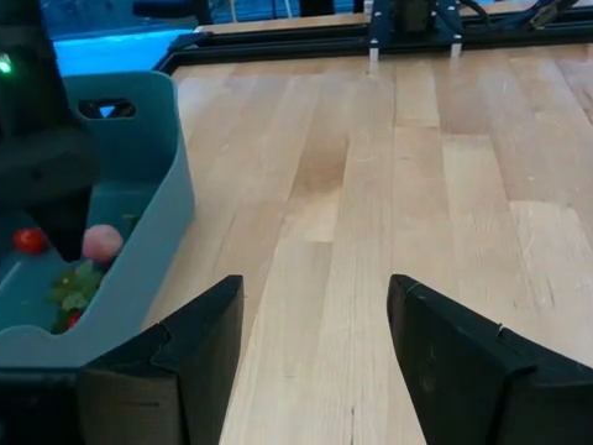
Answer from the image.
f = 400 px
How far does the tub wall @ <153, 207> lie from the point of view of this shot, in centimeters? Digits only. Answer: 27.8
What's the depth to the spot at pixel <171, 359>, in centimeters? Digits only. Answer: 6.2
Which is nearest the camera out of the spot at pixel <101, 257> and the spot at pixel <472, 340>? Answer: spot at pixel <472, 340>
Tell me whether the spot at pixel <528, 246> is closer to the camera than the spot at pixel <302, 187>. Answer yes or no. Answer: Yes.
